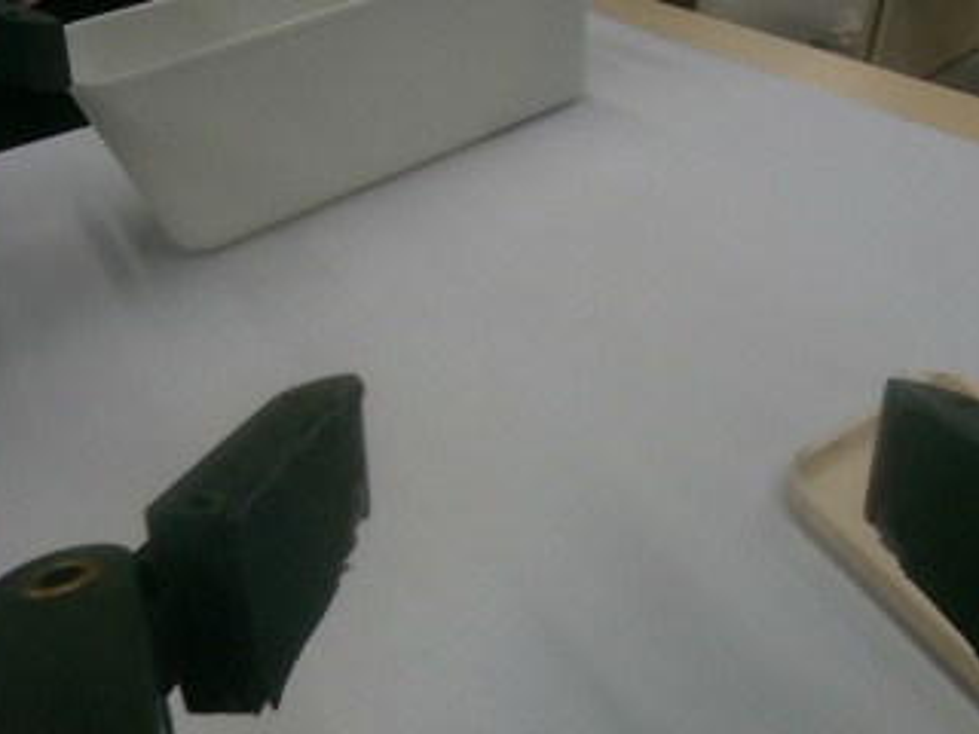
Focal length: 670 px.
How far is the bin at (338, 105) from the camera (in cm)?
33.8
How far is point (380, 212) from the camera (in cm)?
35.4
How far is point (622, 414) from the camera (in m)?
0.248
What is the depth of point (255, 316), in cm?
30.4
